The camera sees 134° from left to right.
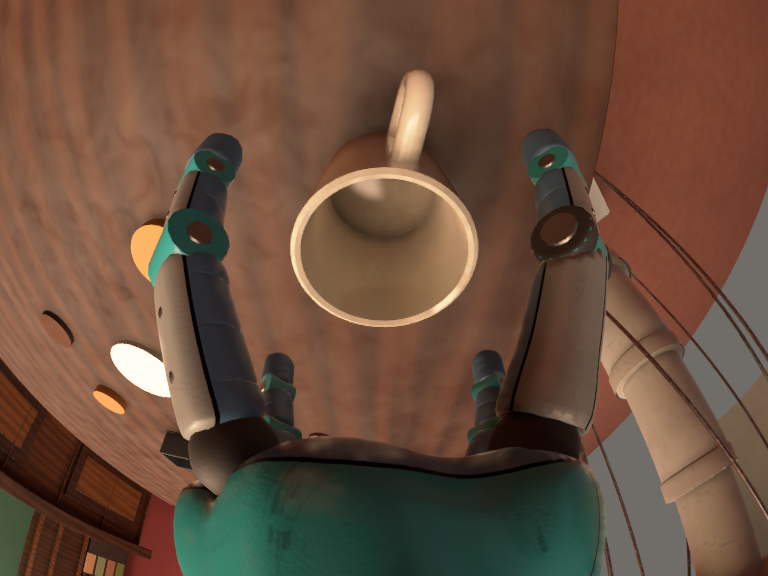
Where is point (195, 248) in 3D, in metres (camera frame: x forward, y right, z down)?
(0.056, -0.036, -0.008)

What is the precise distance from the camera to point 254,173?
0.185 meters

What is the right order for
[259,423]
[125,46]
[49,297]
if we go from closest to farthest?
[259,423], [125,46], [49,297]

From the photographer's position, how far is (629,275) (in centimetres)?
56.6

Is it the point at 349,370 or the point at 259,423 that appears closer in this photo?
the point at 259,423

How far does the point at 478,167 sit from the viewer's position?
0.185 metres

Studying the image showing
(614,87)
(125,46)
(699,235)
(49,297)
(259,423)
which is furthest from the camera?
(699,235)

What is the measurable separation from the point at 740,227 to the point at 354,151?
7.034 feet

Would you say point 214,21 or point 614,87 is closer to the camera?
point 214,21

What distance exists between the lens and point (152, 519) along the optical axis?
2172 millimetres

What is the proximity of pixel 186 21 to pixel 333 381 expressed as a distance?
1.048 feet

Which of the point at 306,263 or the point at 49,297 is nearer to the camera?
the point at 306,263

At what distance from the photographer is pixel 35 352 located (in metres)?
0.320

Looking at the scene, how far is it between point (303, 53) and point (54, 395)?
0.776 m

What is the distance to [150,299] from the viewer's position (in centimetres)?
24.8

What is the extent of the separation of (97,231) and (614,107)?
1274mm

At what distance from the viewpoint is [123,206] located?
19.1 cm

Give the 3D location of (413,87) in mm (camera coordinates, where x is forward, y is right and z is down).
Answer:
(102, 10, -71)

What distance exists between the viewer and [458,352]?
0.950 ft

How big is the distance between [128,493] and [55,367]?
2104mm

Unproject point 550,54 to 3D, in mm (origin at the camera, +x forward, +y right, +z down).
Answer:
(138, 95, -133)

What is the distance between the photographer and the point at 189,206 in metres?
0.061

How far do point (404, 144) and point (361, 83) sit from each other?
76mm
